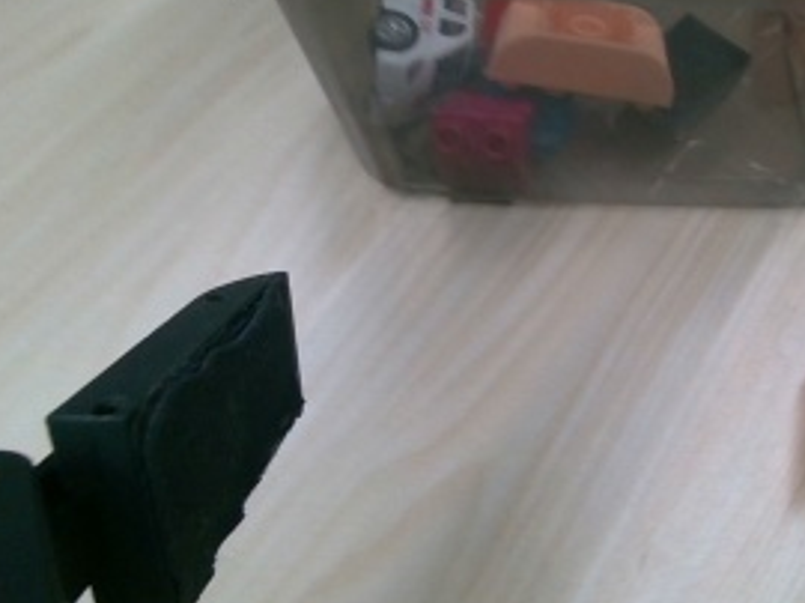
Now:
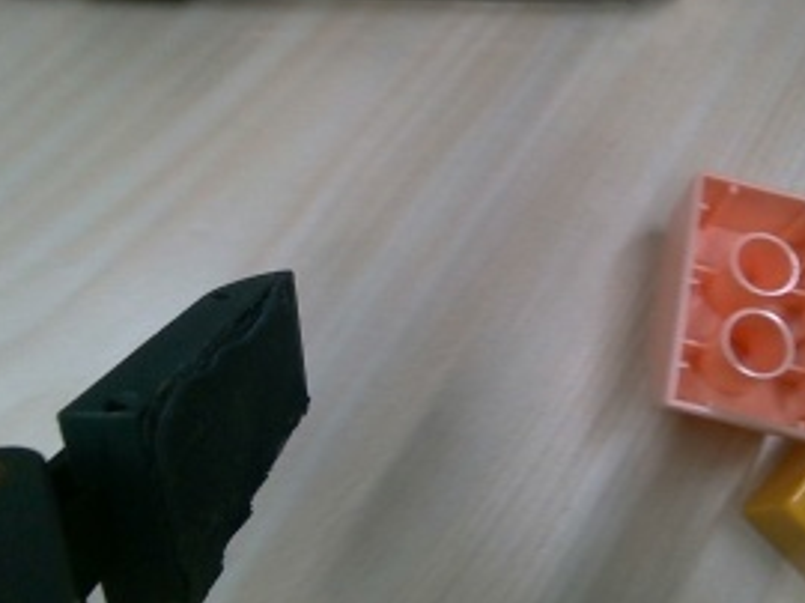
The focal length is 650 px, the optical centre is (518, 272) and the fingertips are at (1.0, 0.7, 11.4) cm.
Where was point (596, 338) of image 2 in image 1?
[791, 441]
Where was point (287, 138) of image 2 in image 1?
[588, 301]
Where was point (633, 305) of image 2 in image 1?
out of view
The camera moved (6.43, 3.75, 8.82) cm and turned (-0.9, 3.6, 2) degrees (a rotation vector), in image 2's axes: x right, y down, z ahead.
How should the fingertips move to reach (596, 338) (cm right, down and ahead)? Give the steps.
In image 1: (791, 441)
Lens distortion: small
Corrected for the turn = (791, 441) rotated by (0.9, -3.6, -2) degrees = (749, 418)
Parallax in x = 749 − 596 = 153 px
Pixels from centre = 749 − 518 = 231 px
Depth = (focal length × move right − pixels from centre × move ahead) / parallax = (650 × 6.43 − 231 × 8.82) / 153 = (4179.5 − 2037.42) / 153 = 2142.08 / 153 = 14.0 cm
Right of the camera = (x − centre x) × depth / focal length = (596 − 518) × 14.0 / 650 = 1.7 cm
Down from the camera = (y − centre y) × depth / focal length = (338 − 272) × 14.0 / 650 = 1.4 cm
From the fingertips = (right, down, depth) − fingertips = (1.7, 1.4, 14.0) − (1.0, 0.7, 11.4) = (0.7, 0.7, 2.6) cm
Between the fingers? no
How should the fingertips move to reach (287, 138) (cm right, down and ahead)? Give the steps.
In image 1: (588, 301)
Lens distortion: small
Corrected for the turn = (588, 301) rotated by (0.9, -3.6, -2) degrees = (548, 289)
Parallax in x = 548 − 287 = 261 px
Pixels from centre = 548 − 518 = 30 px
Depth = (focal length × move right − pixels from centre × move ahead) / parallax = (650 × 6.43 − 30 × 8.82) / 261 = (4179.5 − 264.6) / 261 = 3914.9 / 261 = 15.0 cm
Right of the camera = (x − centre x) × depth / focal length = (287 − 518) × 15.0 / 650 = -5.3 cm
Down from the camera = (y − centre y) × depth / focal length = (138 − 272) × 15.0 / 650 = -3.1 cm
From the fingertips = (right, down, depth) − fingertips = (-5.3, -3.1, 15.0) − (1.0, 0.7, 11.4) = (-6.3, -3.8, 3.6) cm
Between the fingers? no
